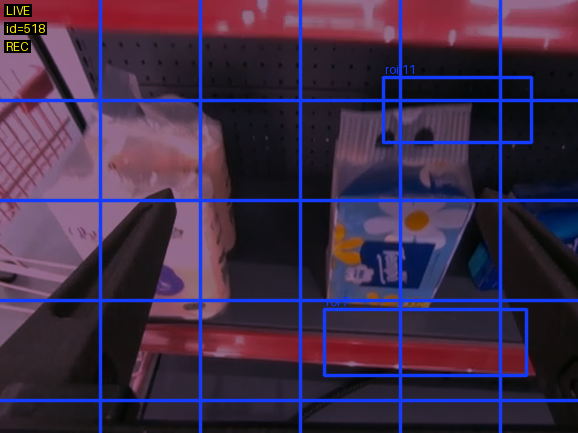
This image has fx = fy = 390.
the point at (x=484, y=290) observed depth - 53.4 cm
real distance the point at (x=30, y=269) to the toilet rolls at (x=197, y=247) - 78.0 cm
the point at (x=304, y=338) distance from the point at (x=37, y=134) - 46.1 cm
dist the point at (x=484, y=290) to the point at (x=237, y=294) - 33.3 cm
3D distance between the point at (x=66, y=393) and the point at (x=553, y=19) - 24.3 cm
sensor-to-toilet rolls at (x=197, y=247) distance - 42.3 cm
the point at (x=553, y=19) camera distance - 19.2 cm
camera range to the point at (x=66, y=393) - 6.4 cm
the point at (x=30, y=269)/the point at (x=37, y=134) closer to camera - the point at (x=37, y=134)
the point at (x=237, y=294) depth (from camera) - 53.3 cm
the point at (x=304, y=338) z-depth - 49.5 cm
